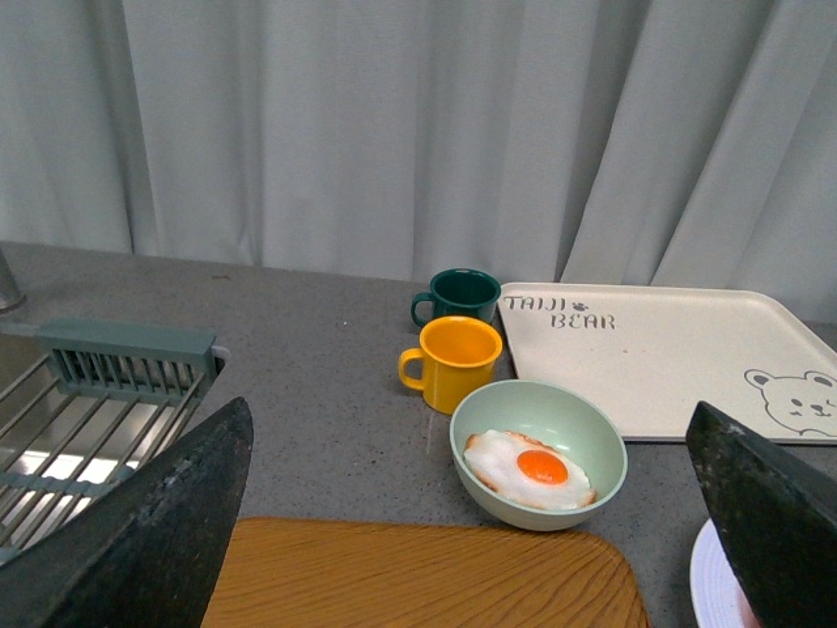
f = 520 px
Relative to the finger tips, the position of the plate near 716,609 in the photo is lower.
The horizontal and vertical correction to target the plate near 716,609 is 17.5 cm right and 24.8 cm down.
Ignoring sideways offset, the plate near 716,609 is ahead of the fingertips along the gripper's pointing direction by 10.9 cm.
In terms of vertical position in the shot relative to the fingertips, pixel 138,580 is further down.
